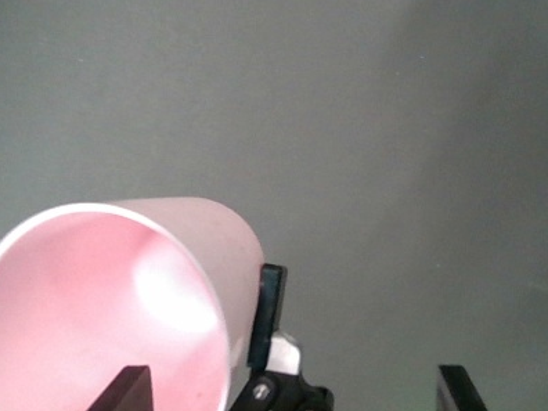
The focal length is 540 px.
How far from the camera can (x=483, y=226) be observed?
1.848 ft

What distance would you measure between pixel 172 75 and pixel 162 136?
0.063 m

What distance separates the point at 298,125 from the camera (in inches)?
20.99

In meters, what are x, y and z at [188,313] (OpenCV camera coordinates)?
(-0.036, 0.046, 0.232)

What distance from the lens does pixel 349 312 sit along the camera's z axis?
61.2 cm

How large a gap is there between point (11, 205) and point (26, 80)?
14.1 cm

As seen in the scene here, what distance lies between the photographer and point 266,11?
0.494 meters

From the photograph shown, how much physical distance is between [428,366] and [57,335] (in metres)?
0.531

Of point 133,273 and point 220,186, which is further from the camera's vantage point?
point 220,186

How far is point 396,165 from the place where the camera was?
1.778 feet

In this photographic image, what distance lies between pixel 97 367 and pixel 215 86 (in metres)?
0.369

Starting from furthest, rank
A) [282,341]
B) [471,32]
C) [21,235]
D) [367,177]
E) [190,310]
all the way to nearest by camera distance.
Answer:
[367,177]
[471,32]
[190,310]
[282,341]
[21,235]

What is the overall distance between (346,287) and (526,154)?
239mm

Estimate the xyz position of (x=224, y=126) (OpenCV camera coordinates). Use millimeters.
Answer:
(-48, -79, 541)

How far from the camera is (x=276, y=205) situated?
22.42 inches

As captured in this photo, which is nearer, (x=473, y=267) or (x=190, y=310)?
(x=190, y=310)

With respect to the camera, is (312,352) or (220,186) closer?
(220,186)

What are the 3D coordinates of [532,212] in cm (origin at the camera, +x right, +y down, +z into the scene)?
(27.6, 0.8, 55.1)

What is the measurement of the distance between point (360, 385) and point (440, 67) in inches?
15.43

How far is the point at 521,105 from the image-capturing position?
0.508 meters

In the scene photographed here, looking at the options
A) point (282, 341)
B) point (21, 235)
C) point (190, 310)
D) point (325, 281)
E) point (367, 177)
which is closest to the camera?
point (21, 235)

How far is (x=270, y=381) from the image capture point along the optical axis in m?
0.201

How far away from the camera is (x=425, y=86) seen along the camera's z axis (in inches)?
20.08
